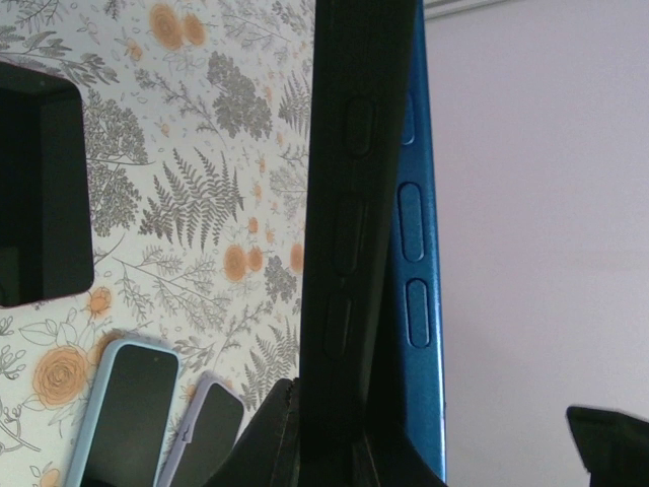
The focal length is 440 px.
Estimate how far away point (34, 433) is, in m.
0.28
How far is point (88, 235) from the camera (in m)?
0.31
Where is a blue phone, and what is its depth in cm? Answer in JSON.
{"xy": [120, 440], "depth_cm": 32.4}
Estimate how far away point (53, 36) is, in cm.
29.9
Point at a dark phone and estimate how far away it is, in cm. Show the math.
Position in the image: (26, 101)
Edge pixels: (23, 69), (39, 301)
Apparent size = √((39 - 23)² + (301 - 69)²) = 233 px
True size ≈ 14.5 cm
Distance from the camera = focal length · true size / apparent size = 440 · 14.5 / 233 = 27.4 cm
